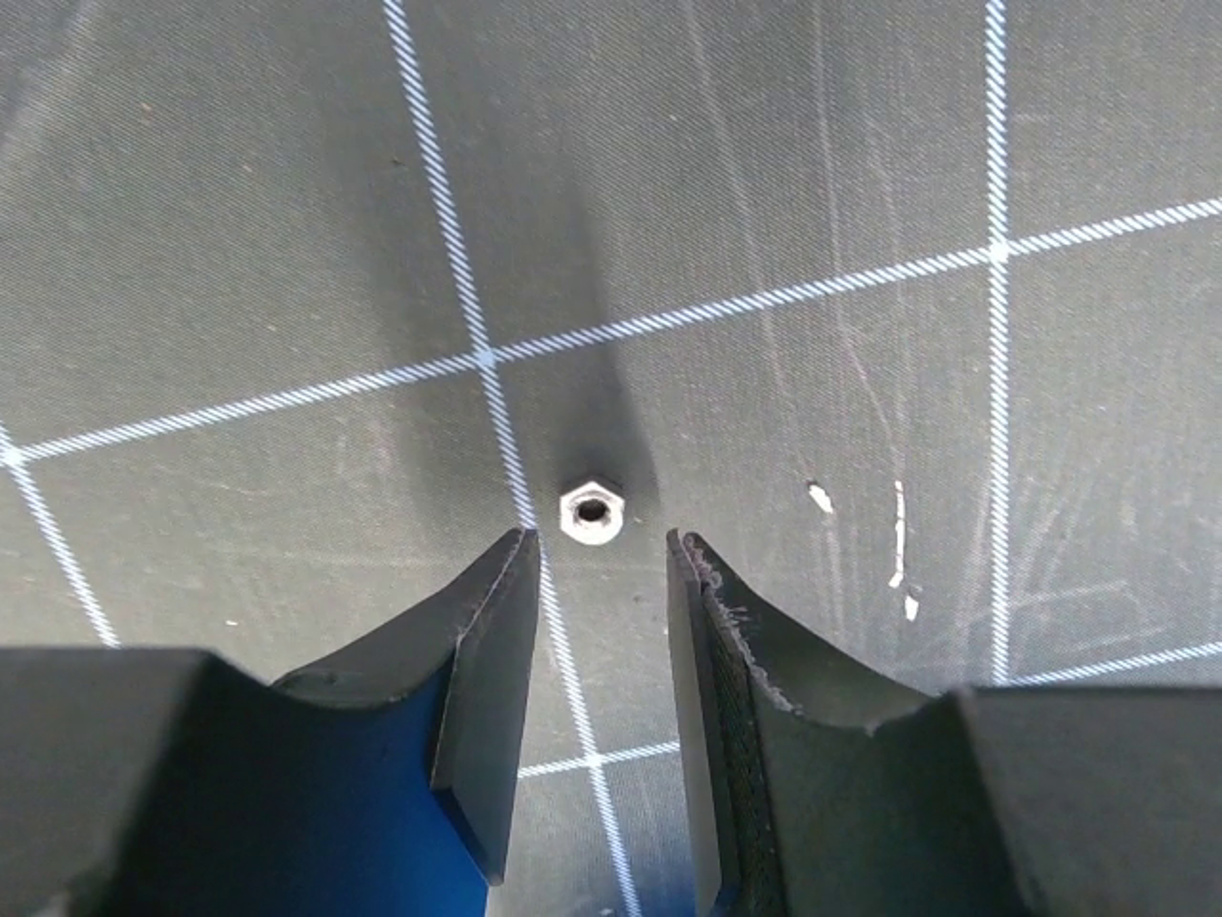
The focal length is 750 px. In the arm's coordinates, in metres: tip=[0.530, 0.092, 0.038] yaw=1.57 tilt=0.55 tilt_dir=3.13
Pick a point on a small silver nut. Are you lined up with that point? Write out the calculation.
Small silver nut: at (592, 507)
Where the gripper would land: (600, 518)
Error right in the picture ≈ -0.001 m
Error up in the picture ≈ 0.002 m
Picture right, in the arm's axes = (cos(yaw), sin(yaw)) = (cos(1.57), sin(1.57)) = (0.001, 1.000)
Picture up, in the arm's axes = (-sin(yaw), cos(yaw)) = (-1.000, 0.001)
Move = error right × picture right + error up × picture up = -0.001 × (0.001, 1.000) + 0.002 × (-1.000, 0.001) = (-0.002, -0.001) m
Target = tip + move = (0.530, 0.092) + (-0.002, -0.001) = (0.528, 0.091) m
Distance to move = √((-0.002)² + (-0.001)²) = 0.002 m
Lined up (within 0.02 m)? 0.002 < 0.02, so yes
